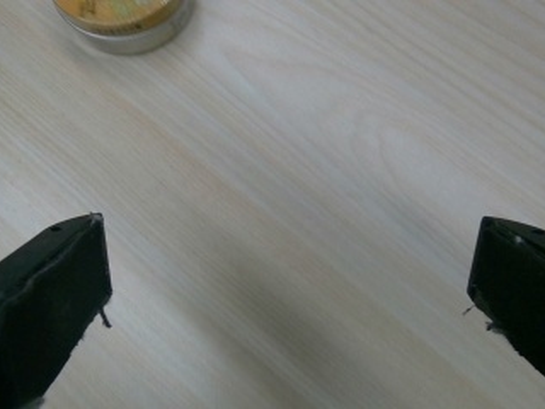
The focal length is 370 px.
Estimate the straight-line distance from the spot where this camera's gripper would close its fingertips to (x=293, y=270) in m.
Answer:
0.060

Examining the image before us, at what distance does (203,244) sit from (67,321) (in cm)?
9.7

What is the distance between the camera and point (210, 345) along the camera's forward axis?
0.522 ft

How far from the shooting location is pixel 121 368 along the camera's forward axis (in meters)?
0.155

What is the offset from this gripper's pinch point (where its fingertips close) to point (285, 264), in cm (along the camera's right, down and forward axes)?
(0.2, 2.1, 5.5)

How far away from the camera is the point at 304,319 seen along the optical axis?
163 millimetres

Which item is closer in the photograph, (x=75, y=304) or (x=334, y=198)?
(x=75, y=304)

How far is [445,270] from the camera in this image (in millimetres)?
171

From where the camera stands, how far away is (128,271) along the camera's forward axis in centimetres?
16.4

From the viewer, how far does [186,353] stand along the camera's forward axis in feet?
0.518

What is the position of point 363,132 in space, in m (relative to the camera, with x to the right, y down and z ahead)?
(0.045, -0.036, 0.185)

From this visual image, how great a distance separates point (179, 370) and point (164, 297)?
32 millimetres

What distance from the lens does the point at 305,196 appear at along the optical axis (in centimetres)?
17.5

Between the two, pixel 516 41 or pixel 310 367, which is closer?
pixel 310 367

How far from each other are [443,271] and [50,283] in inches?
6.24

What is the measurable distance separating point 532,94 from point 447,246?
0.094 meters

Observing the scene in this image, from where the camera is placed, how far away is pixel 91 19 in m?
0.172

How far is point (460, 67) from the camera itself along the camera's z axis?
19.6 centimetres

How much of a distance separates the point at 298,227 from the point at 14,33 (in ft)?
0.589

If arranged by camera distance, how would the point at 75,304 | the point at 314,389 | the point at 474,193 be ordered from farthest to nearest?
the point at 474,193, the point at 314,389, the point at 75,304

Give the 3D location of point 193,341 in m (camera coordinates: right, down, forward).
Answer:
(-0.035, 0.060, 0.159)

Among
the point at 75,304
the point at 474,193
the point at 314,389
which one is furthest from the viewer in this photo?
the point at 474,193

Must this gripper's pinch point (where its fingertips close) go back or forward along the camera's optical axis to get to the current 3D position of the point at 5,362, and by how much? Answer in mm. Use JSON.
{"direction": "back", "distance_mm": 57}

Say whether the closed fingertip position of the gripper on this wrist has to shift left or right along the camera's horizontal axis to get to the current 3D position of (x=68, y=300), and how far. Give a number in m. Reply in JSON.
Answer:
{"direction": "left", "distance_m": 0.044}

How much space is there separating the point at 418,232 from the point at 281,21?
12.8 cm

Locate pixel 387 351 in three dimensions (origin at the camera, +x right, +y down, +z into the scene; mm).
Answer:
(49, 64, 162)

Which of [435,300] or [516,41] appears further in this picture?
[516,41]
